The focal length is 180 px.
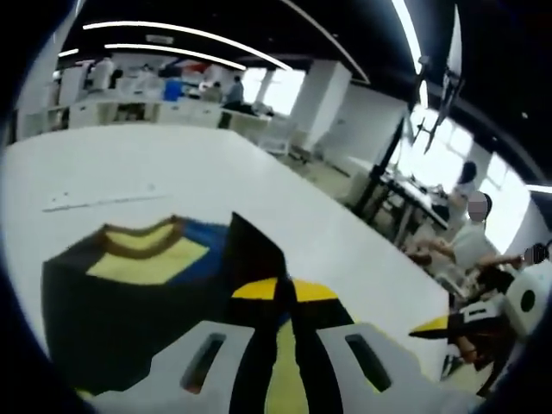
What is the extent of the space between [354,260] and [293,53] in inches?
211.15

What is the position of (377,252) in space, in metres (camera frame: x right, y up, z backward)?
(0.220, -0.116, -0.379)

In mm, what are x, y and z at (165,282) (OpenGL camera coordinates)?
(-128, -87, -156)

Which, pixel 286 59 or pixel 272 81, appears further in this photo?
pixel 272 81

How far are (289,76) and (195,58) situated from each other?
3.027 m

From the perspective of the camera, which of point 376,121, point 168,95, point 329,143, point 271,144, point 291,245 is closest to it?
point 291,245

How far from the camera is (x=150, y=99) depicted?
139.1 centimetres

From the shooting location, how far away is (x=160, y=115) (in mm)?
1497

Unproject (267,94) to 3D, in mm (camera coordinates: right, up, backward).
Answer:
(-467, 3302, -4892)

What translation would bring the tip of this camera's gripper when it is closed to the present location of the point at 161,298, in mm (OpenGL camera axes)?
(-121, -48, -14)

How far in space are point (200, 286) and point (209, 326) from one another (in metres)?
0.139

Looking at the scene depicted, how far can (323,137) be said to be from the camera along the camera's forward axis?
4.050m

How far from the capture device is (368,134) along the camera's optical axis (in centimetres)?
391.8

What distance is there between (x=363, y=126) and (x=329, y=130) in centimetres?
90.3

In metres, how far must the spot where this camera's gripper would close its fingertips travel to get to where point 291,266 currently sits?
0.143

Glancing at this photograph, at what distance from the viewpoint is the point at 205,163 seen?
0.458 meters

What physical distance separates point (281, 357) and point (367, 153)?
4588 millimetres

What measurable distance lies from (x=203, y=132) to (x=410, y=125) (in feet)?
2.947

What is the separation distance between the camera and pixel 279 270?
4.69 inches

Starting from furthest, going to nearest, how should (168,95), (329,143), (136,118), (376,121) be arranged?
(329,143)
(376,121)
(136,118)
(168,95)

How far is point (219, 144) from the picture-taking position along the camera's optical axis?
2.104 feet

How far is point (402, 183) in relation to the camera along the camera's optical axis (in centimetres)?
51.4

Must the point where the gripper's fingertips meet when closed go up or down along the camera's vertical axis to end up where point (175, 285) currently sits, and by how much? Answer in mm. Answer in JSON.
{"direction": "down", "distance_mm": 39}

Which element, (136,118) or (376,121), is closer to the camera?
(136,118)

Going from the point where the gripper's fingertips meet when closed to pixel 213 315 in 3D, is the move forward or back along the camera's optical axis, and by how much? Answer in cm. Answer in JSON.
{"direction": "forward", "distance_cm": 2.6}

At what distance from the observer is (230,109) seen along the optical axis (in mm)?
2172

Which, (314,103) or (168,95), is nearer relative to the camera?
(168,95)
